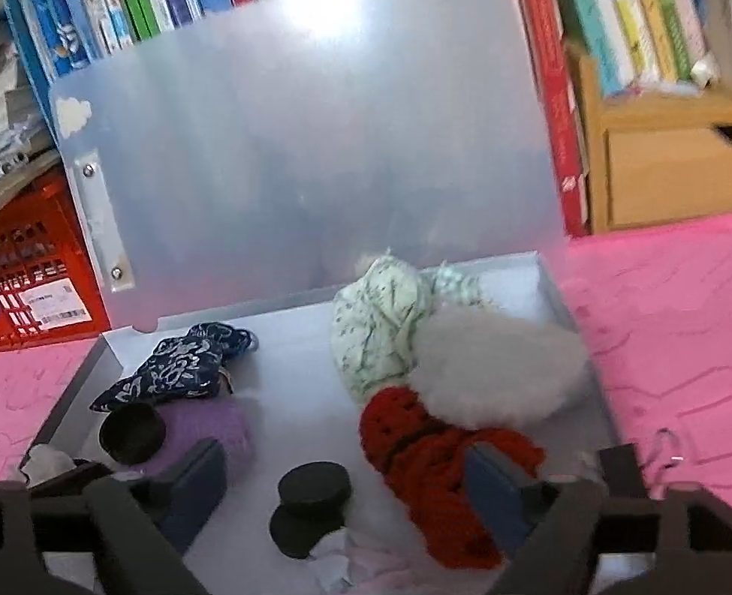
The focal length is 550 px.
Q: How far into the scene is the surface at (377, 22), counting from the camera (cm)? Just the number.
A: 31.6
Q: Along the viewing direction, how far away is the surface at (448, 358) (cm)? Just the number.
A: 21.1
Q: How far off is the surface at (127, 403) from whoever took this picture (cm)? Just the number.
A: 26.0
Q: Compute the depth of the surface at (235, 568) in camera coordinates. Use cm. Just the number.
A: 22.1
